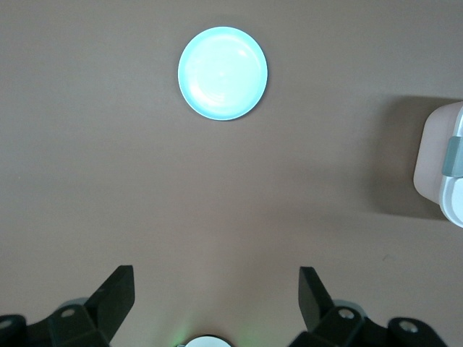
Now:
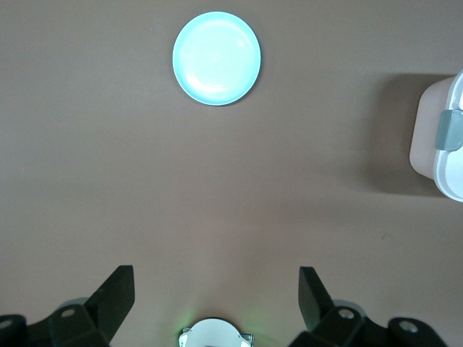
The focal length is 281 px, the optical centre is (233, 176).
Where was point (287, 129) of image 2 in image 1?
[291, 146]
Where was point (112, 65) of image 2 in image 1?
[116, 75]
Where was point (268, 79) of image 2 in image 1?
[274, 95]
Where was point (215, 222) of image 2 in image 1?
[215, 237]
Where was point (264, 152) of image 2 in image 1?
[267, 168]
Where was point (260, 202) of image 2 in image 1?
[261, 219]
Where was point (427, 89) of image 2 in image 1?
[433, 112]
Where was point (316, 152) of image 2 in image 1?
[319, 170]
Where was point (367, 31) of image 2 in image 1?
[374, 52]
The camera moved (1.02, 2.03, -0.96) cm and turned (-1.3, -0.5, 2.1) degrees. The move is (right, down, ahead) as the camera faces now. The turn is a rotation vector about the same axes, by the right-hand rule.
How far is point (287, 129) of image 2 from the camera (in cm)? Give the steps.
Same point in image 1: (291, 146)
Lens distortion: small
With the camera's turn undone = (291, 146) rotated by (1.3, 0.5, -2.1) degrees = (292, 137)
Shift in y = 137 - 129 = 8 px, too small to triangulate
Depth ≈ 61.8 cm
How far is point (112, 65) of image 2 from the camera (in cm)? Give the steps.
Same point in image 1: (116, 75)
Lens distortion: small
With the camera's turn undone = (116, 75) rotated by (1.3, 0.5, -2.1) degrees = (114, 72)
Shift in y = 72 - 65 = 7 px, too small to triangulate
Depth ≈ 61.6 cm
